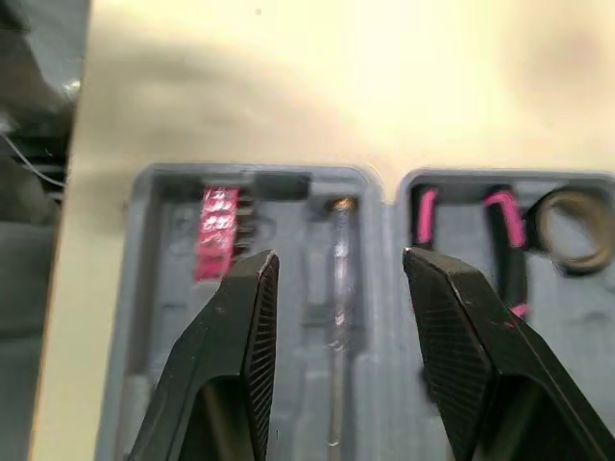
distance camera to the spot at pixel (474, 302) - 6.8 centimetres.
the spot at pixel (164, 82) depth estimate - 22.3 centimetres.
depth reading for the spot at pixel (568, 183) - 19.8 centimetres.
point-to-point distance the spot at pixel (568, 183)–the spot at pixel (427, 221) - 8.2 centimetres.
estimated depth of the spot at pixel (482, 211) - 19.7 centimetres.
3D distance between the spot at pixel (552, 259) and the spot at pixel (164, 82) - 23.6 centimetres.
